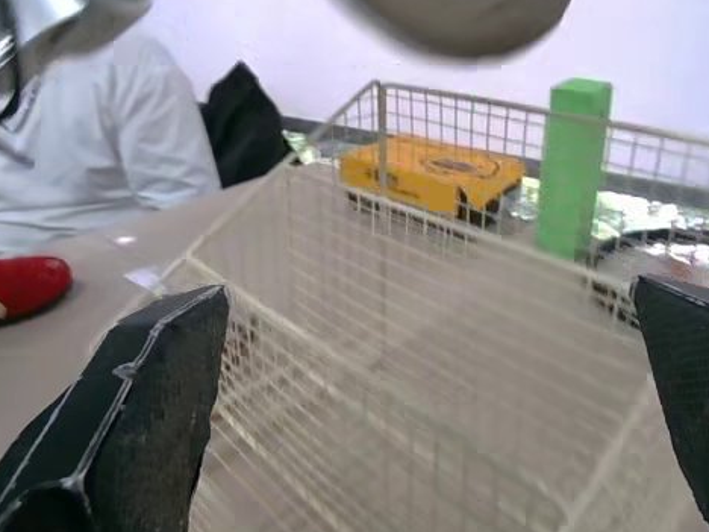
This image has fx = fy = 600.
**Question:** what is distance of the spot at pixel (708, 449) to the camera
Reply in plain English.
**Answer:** Seen from the camera, the spot at pixel (708, 449) lies at a depth of 76 mm.

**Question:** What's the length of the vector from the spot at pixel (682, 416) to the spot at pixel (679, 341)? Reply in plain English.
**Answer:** The direct distance between the spot at pixel (682, 416) and the spot at pixel (679, 341) works out to 10 mm.

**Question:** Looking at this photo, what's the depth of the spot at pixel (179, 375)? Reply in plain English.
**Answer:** From where the picture was taken, the spot at pixel (179, 375) is about 82 mm away.

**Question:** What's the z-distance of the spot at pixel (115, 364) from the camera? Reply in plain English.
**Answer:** The depth of the spot at pixel (115, 364) is 72 mm.

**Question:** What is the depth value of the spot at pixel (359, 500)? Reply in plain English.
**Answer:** Relative to the camera, the spot at pixel (359, 500) sits at a depth of 336 mm.

